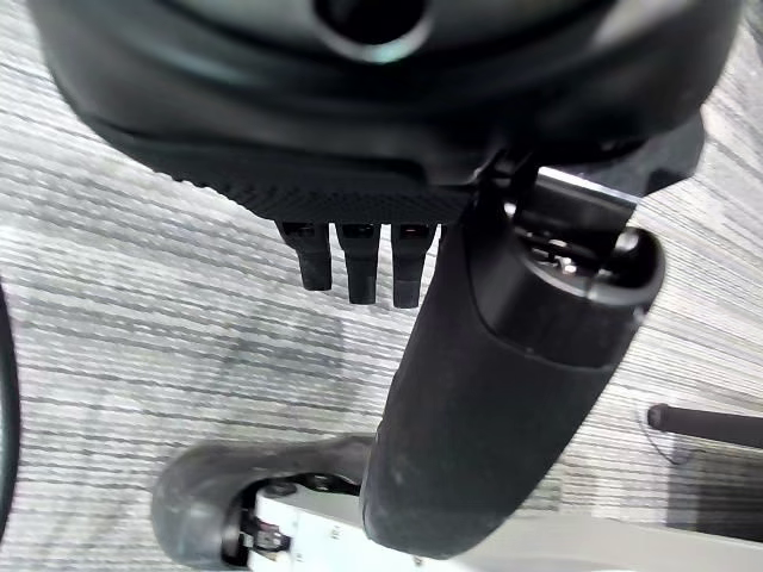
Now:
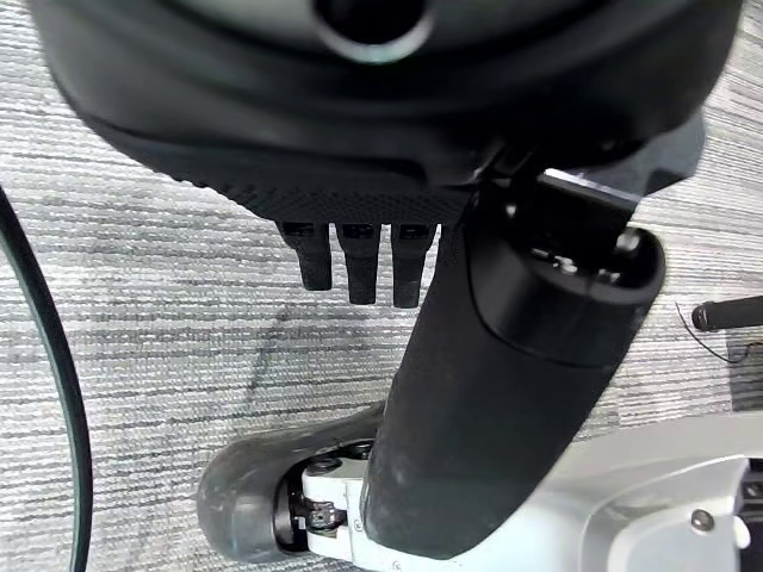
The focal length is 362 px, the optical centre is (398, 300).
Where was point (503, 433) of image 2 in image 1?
on the gripper
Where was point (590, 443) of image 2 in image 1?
[521, 536]
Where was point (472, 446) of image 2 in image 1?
on the gripper
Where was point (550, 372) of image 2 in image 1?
on the gripper
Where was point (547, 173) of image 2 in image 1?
on the gripper
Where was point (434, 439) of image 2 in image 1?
on the gripper
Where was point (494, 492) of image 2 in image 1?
on the gripper
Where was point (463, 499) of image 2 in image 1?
on the gripper
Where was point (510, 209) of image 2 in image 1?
on the gripper
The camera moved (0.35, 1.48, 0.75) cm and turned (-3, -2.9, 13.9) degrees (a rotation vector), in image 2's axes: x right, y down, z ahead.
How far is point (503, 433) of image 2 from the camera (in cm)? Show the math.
Same point in image 1: it moves with the camera, so can't triangulate
Depth by eye ~ 6.5 cm
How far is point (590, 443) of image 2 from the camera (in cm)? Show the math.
Same point in image 1: (521, 536)
Lens distortion: small
Without the rotation = (521, 536) rotated by (3, 2.9, -13.9) degrees = (589, 477)
Shift in y = 477 - 443 = 34 px
Pixels from centre = 477 - 300 = 177 px
Depth = (focal length * move down - pixels from centre * move ahead) / shift = (362 * 1.48 - 177 * 0.75) / 34 = (535.76 - 132.75) / 34 = 403.01 / 34 = 11.9 cm
